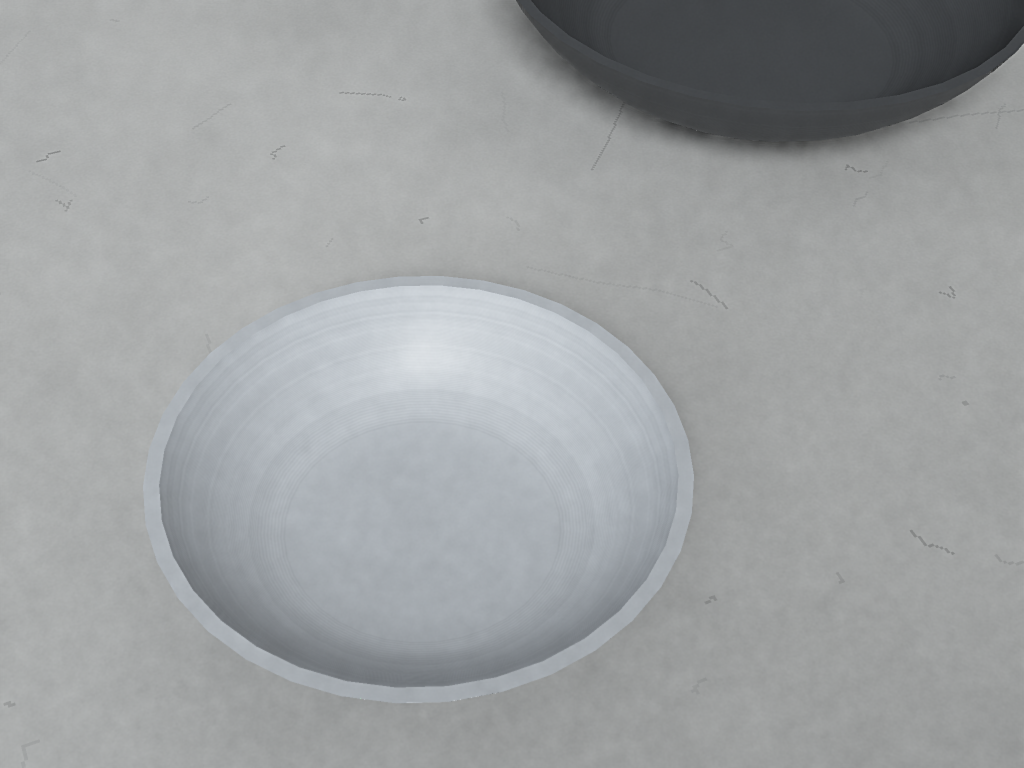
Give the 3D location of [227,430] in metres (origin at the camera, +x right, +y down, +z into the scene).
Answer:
(-0.058, 0.009, 0.300)

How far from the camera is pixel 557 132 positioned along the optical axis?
1.288 ft

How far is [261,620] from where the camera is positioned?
0.27 meters

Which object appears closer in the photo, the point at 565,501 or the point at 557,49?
the point at 565,501

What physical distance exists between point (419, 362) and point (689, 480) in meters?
0.07

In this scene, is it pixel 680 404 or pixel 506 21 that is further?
pixel 506 21

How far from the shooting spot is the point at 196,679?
277 millimetres

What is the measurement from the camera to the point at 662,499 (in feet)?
0.93

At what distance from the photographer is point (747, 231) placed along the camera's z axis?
36.7 centimetres

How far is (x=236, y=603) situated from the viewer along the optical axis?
0.27 meters

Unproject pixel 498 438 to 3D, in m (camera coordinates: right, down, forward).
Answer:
(-0.003, 0.012, 0.314)

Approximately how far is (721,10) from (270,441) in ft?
0.67

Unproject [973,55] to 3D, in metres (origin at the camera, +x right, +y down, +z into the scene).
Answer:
(0.122, -0.087, 0.387)

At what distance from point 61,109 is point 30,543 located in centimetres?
14.6

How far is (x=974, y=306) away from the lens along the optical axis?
35.1 centimetres

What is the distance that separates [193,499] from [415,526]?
4.5 centimetres

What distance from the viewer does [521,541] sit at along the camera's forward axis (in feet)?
0.97

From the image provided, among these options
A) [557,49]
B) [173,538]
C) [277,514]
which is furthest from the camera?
[557,49]

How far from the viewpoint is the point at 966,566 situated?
0.30 metres

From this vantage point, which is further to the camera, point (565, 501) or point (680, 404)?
point (680, 404)

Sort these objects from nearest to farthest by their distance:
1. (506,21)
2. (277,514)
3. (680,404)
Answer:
(277,514), (680,404), (506,21)

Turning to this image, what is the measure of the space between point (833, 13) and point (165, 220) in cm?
20.2

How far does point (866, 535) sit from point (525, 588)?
73mm
